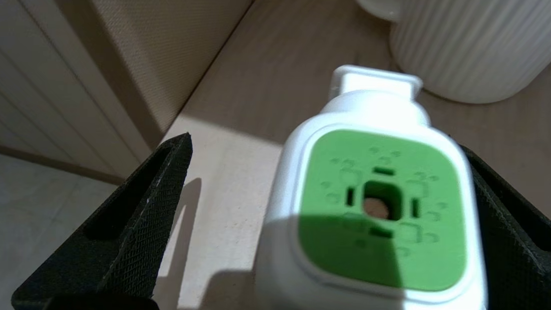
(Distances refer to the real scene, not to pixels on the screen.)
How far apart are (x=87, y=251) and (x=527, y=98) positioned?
0.233 m

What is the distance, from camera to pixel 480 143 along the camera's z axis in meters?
0.174

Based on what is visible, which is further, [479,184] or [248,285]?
[248,285]

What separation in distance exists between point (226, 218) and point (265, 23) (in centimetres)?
14.2

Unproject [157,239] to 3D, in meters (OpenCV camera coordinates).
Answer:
(-0.034, 0.024, 0.093)

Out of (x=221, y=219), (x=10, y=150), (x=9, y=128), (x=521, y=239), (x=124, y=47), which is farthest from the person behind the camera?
(x=10, y=150)

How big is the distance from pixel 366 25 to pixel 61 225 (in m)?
0.997

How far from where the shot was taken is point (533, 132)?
0.178 m

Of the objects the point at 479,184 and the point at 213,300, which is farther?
the point at 213,300

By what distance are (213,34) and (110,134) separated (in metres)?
0.610

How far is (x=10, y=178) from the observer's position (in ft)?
3.288

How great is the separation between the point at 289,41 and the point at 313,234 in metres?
0.172

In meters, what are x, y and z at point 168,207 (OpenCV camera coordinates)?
(-0.033, 0.016, 0.102)

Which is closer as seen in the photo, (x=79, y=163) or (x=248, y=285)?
(x=248, y=285)

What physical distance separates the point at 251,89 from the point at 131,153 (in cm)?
65.8

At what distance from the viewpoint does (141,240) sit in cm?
8.3

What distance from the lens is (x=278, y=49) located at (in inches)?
8.35

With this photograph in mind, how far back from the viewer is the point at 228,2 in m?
0.204

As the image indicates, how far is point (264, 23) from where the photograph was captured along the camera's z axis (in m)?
0.226

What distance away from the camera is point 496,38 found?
0.483ft

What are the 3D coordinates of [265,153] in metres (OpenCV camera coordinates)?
(-0.005, 0.000, 0.172)

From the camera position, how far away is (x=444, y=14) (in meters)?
0.154

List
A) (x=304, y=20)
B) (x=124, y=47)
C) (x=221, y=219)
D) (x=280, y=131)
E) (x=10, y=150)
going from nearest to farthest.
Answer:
(x=124, y=47), (x=221, y=219), (x=280, y=131), (x=304, y=20), (x=10, y=150)
